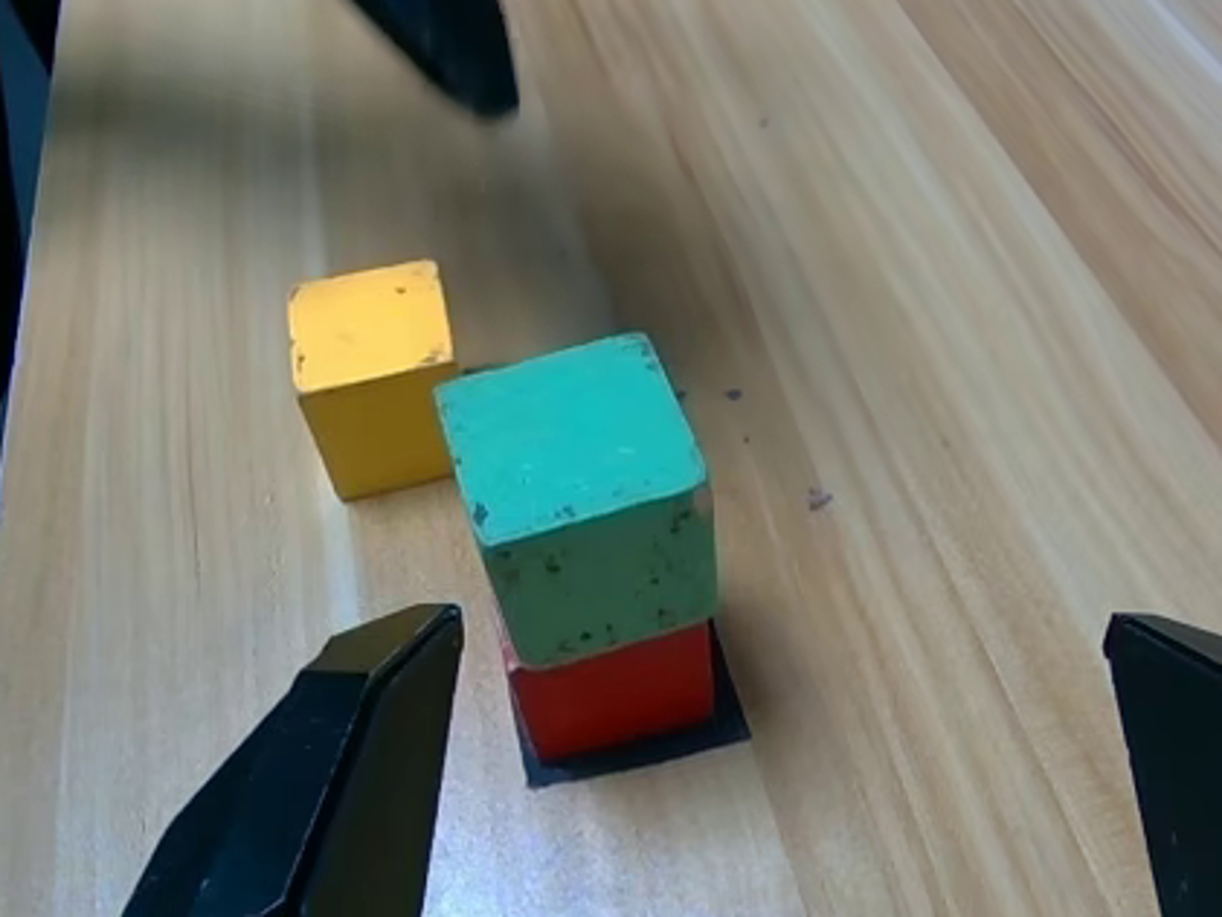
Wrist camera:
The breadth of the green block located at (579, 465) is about 4.0 centimeters.
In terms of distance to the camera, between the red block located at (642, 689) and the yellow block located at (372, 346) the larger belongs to the yellow block.
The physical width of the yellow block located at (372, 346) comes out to 3.6 centimeters.
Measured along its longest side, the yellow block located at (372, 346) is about 5.5 centimeters.
